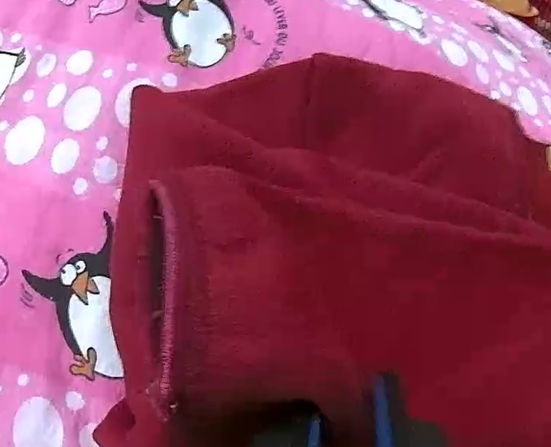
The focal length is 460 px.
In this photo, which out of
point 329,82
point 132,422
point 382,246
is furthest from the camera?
point 329,82

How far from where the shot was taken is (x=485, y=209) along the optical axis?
180 mm

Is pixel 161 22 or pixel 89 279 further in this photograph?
pixel 161 22

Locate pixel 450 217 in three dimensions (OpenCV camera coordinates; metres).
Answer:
(0.070, -0.003, 0.175)

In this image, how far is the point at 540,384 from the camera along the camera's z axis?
147 millimetres

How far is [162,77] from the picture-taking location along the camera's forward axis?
0.649 ft

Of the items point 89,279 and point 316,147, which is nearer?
point 89,279

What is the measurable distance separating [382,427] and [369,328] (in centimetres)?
5.8

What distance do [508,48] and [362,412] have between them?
296 mm

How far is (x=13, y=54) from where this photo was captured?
0.607 feet

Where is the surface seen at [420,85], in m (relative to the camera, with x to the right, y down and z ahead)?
(0.067, -0.067, 0.204)

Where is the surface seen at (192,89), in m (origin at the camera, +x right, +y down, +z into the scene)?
(-0.037, -0.059, 0.194)

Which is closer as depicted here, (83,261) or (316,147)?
(83,261)

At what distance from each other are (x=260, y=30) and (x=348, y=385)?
0.548ft

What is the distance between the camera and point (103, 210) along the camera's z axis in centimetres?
17.4

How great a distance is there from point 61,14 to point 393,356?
217 millimetres

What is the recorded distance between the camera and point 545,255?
0.160m

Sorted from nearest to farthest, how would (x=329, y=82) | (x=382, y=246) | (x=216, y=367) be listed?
1. (x=216, y=367)
2. (x=382, y=246)
3. (x=329, y=82)

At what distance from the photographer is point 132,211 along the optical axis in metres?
0.156

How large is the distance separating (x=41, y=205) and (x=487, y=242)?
0.173 m

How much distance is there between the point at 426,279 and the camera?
15.3 cm

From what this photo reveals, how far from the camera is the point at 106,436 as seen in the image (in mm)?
125

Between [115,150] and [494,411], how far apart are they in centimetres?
18.2
